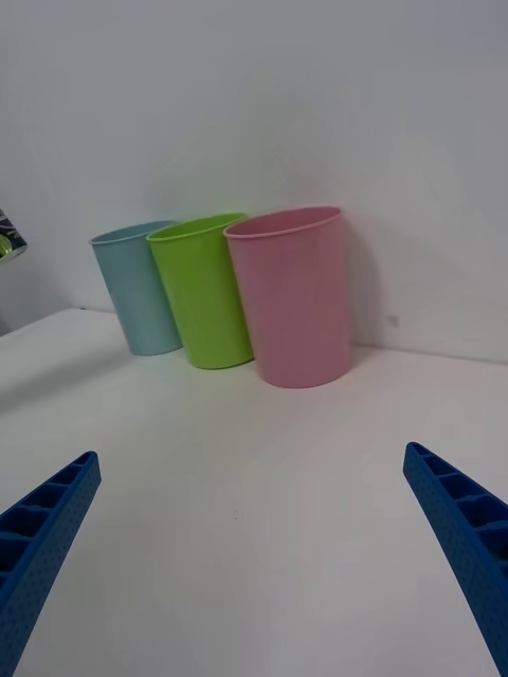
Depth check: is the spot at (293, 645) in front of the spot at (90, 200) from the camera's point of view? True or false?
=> true
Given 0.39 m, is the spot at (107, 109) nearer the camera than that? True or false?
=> false
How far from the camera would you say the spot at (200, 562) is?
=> The camera is 0.344 m from the spot at (200, 562).
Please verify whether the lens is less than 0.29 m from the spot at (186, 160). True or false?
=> false
